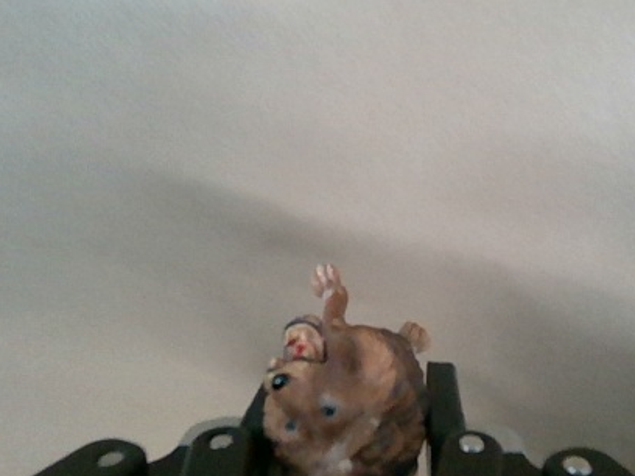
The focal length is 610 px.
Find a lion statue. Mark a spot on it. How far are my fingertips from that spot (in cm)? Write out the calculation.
Where the fingertips would meet: at (362, 421), depth ~ 16.4 cm
Lion statue: at (350, 411), depth ~ 11.1 cm
Ahead = object depth - fingertip depth = 11.1 - 16.4 = -5.3 cm
Right of the fingertips ~ 0.1 cm
Down from the fingertips ~ -2.2 cm
Distance = sqrt(ahead**2 + right**2 + down**2) = sqrt((-5.3)**2 + 0.1**2 + (-2.2)**2) = 5.7 cm
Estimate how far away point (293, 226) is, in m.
0.249
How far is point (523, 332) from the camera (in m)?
0.252
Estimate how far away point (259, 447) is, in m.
0.122
